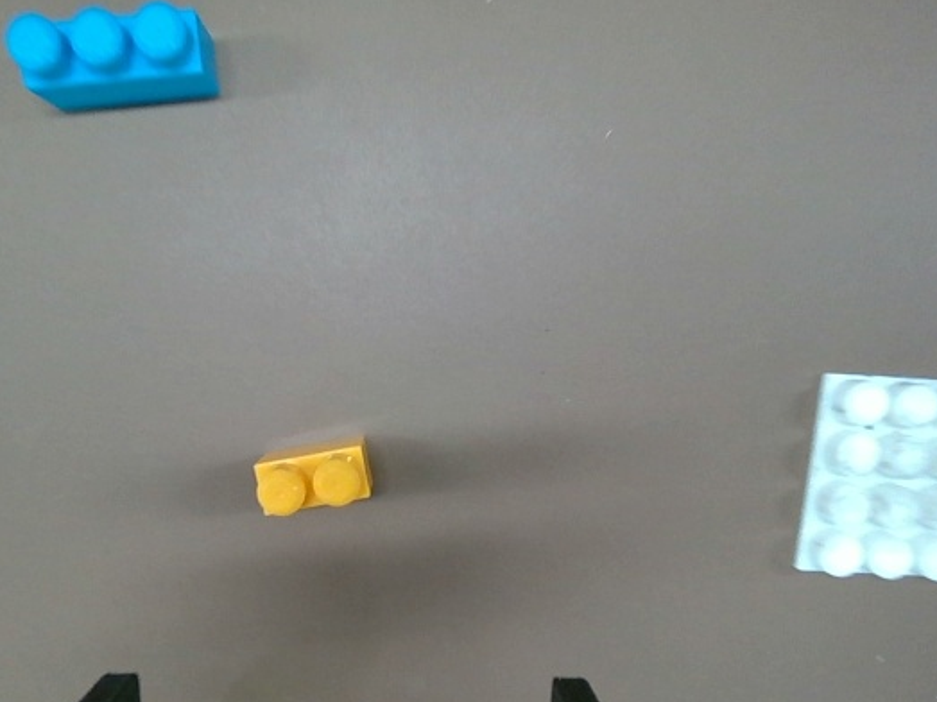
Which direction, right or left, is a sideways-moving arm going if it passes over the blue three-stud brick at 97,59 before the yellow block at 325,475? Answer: right
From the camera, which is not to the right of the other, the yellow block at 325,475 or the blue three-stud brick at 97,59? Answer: the blue three-stud brick
